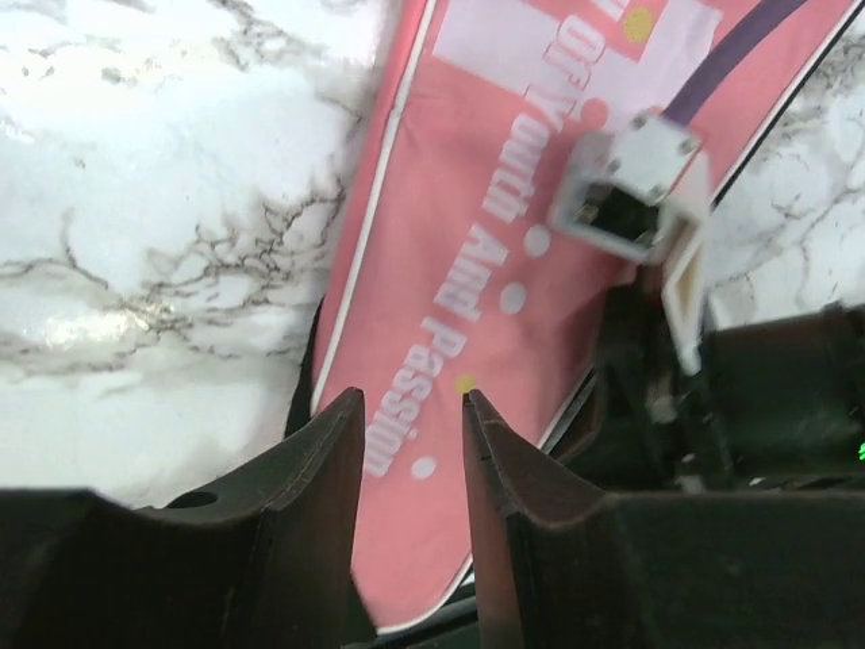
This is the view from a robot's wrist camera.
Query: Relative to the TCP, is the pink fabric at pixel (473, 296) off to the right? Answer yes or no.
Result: Yes.
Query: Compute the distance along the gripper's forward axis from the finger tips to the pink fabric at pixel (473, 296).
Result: Around 6.1cm.
